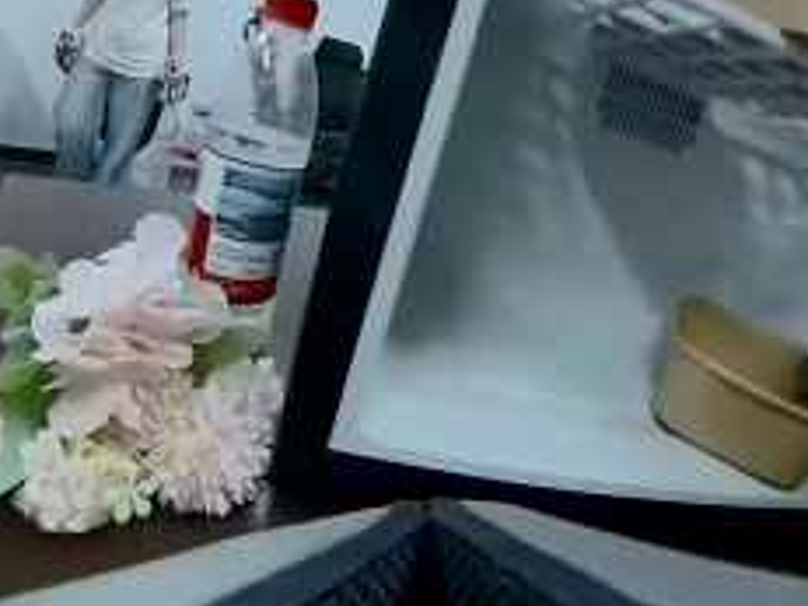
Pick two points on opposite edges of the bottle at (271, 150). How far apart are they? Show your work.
Actual size ~ 6.0 cm
Edges: (209, 135), (307, 159)
Size in pixels = sqrt((307 - 209)**2 + (159 - 135)**2) = 101 px
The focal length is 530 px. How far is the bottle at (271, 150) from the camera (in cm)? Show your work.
Depth = focal length * actual size / size in pixels = 530 * 6.0 / 101 = 31.5 cm
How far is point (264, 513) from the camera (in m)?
0.218
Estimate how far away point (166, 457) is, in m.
0.187
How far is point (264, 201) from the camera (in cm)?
30.6
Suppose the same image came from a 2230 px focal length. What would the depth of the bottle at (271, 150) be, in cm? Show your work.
Depth = focal length * actual size / size in pixels = 2230 * 6.0 / 101 = 132.5 cm
